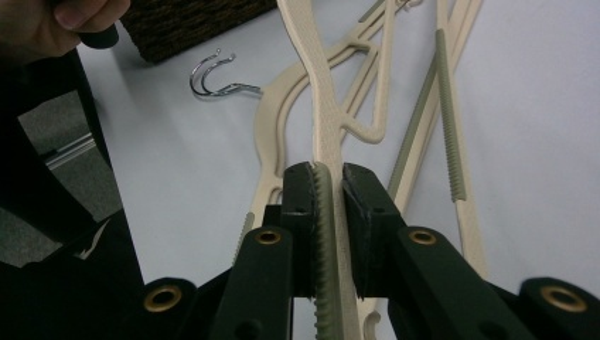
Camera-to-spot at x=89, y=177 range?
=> approximately 47.0 inches
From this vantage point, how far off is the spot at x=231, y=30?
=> approximately 12.7 inches
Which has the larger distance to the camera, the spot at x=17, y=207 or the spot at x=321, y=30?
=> the spot at x=17, y=207
